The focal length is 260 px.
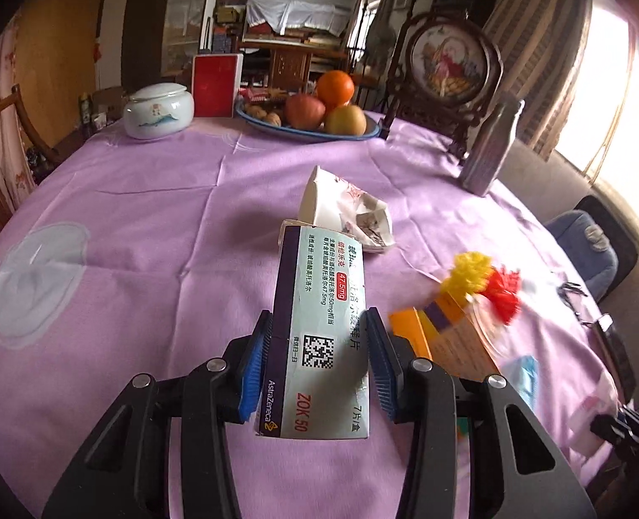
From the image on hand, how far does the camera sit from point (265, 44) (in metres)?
0.793

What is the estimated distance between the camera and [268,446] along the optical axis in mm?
118

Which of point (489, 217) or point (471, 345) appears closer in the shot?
point (471, 345)

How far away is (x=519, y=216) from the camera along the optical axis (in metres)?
0.392

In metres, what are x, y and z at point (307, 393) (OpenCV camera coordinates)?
(-0.005, 0.053, 0.092)

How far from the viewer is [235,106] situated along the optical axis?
1.500 feet

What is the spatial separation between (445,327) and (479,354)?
36mm

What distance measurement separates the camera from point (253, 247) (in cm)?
21.8

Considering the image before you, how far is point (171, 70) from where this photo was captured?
5.114 ft

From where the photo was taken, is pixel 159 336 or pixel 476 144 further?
pixel 476 144

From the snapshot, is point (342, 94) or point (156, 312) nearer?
point (156, 312)

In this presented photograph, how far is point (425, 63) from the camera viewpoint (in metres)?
0.402

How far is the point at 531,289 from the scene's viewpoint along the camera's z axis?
0.250 metres

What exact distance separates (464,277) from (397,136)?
0.490 m

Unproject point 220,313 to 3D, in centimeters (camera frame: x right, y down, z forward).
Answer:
(-6.9, 3.8, 16.8)

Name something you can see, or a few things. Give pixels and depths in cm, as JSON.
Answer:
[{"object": "crumpled paper cup", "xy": [345, 208], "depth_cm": 22.4}, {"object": "steel bottle", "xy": [491, 150], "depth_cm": 36.0}, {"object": "fruit plate", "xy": [292, 131], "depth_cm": 38.8}, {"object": "white lidded jar", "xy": [157, 110], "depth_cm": 31.7}, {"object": "red box", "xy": [216, 83], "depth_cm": 41.0}, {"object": "purple tablecloth", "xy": [151, 234], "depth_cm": 20.3}]

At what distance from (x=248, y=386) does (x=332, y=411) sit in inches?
1.47

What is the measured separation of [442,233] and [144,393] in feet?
1.056
